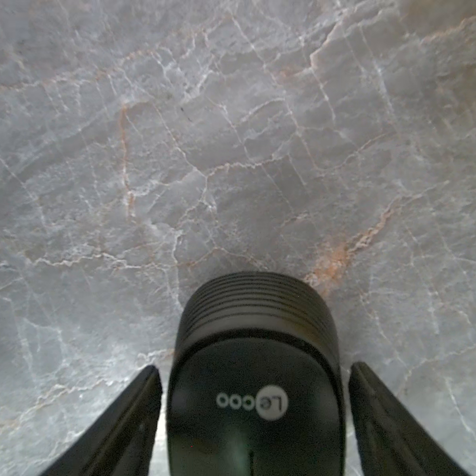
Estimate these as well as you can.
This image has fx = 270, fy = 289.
How far am I from the black mouse at (255, 391), measured at the fingertips?
a. 0.042 m
b. 0.020 m
Answer: b
